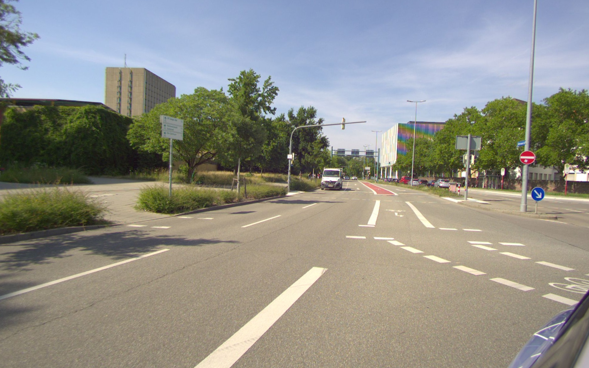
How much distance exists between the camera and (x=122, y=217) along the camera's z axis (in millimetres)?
9536

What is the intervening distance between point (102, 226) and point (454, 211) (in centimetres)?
1392

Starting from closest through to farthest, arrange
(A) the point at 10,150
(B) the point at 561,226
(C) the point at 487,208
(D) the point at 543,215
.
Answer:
(B) the point at 561,226, (D) the point at 543,215, (C) the point at 487,208, (A) the point at 10,150

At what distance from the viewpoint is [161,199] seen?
11084mm

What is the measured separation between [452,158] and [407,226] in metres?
78.9

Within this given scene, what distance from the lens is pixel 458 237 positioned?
26.3ft

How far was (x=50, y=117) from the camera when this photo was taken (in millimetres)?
27427

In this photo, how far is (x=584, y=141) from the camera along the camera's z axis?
1839 inches

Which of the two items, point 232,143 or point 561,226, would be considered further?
point 232,143

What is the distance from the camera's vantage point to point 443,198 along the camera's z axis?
23121 mm

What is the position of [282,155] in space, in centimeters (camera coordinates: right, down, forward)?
(-156, -361, 4108)

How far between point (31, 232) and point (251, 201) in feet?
33.2

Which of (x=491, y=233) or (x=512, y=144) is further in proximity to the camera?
(x=512, y=144)

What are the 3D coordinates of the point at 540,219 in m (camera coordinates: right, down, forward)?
(9.52, 1.30, 12.18)

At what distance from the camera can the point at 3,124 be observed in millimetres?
26879

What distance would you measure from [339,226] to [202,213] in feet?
17.4

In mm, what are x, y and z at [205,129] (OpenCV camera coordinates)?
(-6919, -4087, 24373)

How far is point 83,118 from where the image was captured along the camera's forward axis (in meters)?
26.8

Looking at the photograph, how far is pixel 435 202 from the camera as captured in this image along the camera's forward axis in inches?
776

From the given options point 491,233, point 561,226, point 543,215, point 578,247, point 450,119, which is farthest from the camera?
point 450,119

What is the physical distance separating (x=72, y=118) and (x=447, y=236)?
101ft

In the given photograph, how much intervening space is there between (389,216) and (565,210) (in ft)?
35.9

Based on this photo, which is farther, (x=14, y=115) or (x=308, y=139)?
(x=308, y=139)
